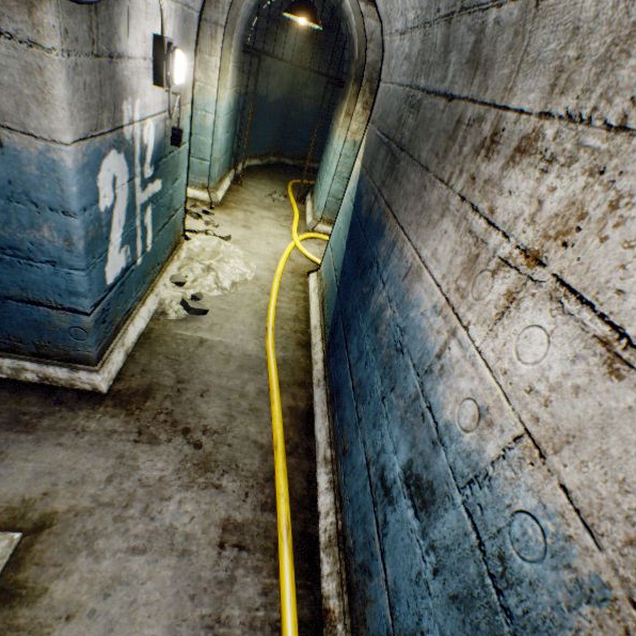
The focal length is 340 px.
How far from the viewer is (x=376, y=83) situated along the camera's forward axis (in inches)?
191

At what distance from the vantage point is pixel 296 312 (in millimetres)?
3885

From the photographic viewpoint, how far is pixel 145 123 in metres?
2.34

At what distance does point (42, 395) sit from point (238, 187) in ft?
17.8

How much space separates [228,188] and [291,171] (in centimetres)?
293

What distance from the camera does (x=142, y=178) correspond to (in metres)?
2.49

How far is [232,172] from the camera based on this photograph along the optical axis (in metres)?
6.99

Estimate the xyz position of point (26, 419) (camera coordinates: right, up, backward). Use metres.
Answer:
(-1.81, -0.63, -2.10)

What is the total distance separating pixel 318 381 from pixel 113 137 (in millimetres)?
2216

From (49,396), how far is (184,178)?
243 cm

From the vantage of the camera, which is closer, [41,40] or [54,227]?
[41,40]

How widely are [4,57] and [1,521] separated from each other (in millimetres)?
2097

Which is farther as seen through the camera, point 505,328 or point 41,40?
point 41,40

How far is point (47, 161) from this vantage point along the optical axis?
159 cm

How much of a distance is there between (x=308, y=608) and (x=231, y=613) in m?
0.40

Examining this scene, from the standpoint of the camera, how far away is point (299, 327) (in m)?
3.68

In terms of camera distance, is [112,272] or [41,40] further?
[112,272]

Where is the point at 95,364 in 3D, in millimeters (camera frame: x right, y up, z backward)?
(-1525, -319, -2331)

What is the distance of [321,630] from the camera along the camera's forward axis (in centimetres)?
169

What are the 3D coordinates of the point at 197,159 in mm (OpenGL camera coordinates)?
(-1853, 2445, -5324)

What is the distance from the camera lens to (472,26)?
1548mm

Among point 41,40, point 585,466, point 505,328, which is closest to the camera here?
point 585,466

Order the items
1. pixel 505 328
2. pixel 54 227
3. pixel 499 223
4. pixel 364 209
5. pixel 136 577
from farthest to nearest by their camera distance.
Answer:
pixel 364 209 → pixel 54 227 → pixel 136 577 → pixel 499 223 → pixel 505 328
